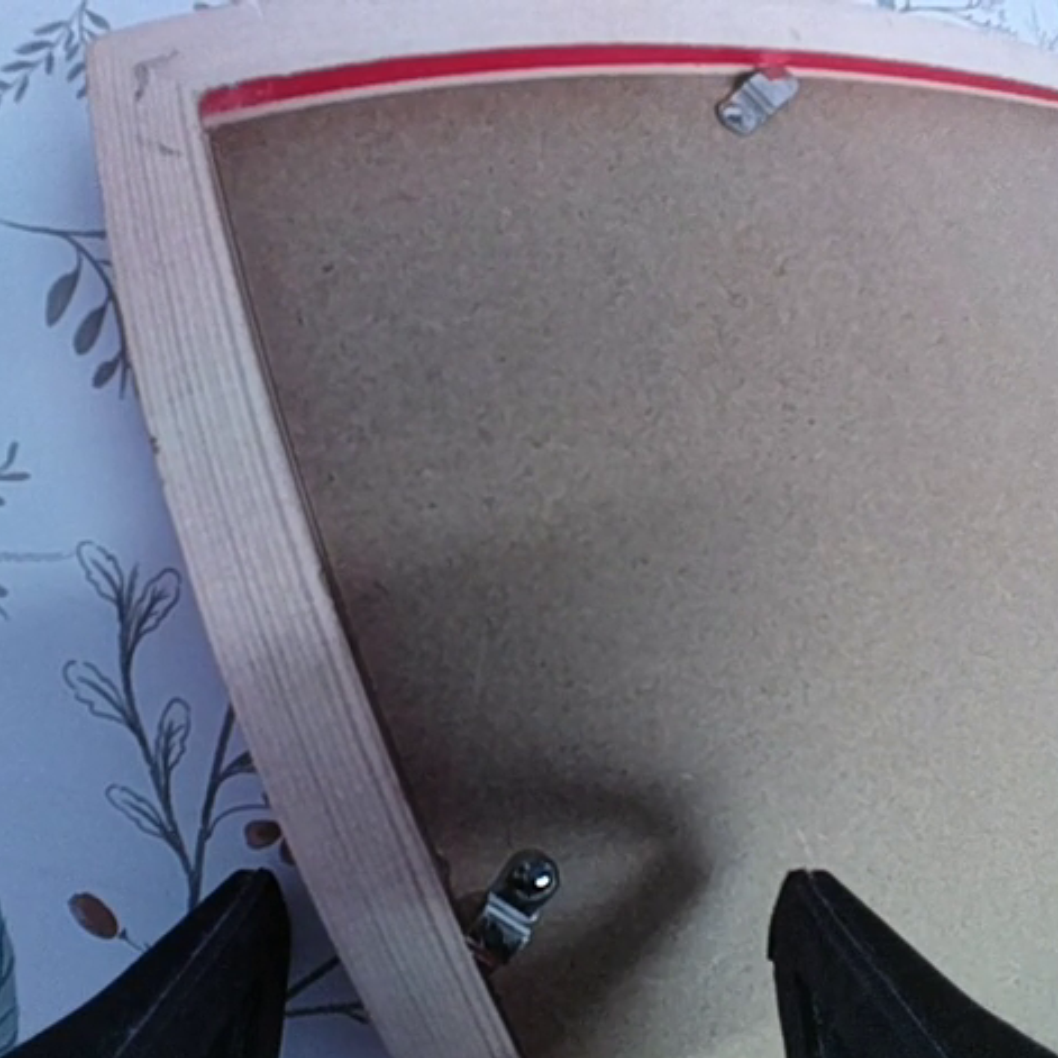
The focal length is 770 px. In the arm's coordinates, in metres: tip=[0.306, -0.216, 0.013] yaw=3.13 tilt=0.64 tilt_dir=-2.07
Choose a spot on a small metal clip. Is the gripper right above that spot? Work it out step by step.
Small metal clip: pixel (762, 95)
Going straight down, the gripper lands at: (518, 903)
Offset right in the picture ≈ 0.047 m
Offset up in the picture ≈ 0.137 m
Picture right, in the arm's axes = (cos(yaw), sin(yaw)) = (cos(3.13), sin(3.13)) = (-1.000, 0.012)
Picture up, in the arm's axes = (-sin(yaw), cos(yaw)) = (-0.012, -1.000)
Move = offset right * picture right + offset up * picture up = 0.047 * (-1.000, 0.012) + 0.137 * (-0.012, -1.000) = (-0.049, -0.136) m
Target = tip + move = (0.306, -0.216) + (-0.049, -0.136) = (0.257, -0.352) m
Length of the move = sqrt((-0.049)^2 + (-0.136)^2) = 0.145 m
Lined up (within 0.02 m)? 0.145 >= 0.02, so no
